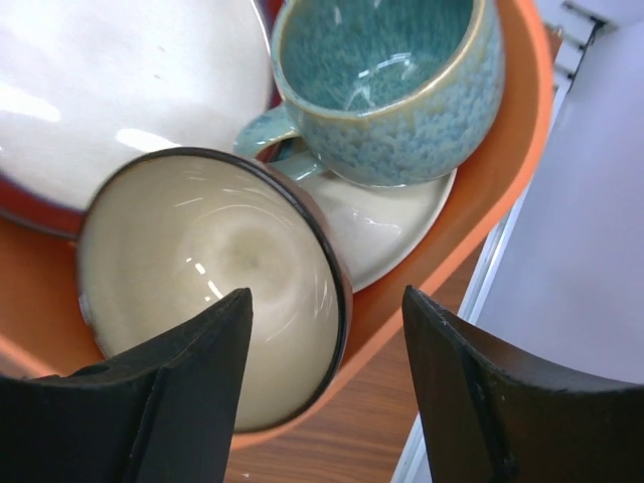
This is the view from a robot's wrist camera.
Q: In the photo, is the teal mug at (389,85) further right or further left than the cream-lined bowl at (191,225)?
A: Right
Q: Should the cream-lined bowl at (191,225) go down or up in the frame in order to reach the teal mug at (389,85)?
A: Up
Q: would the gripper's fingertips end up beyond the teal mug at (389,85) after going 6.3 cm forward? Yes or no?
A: No
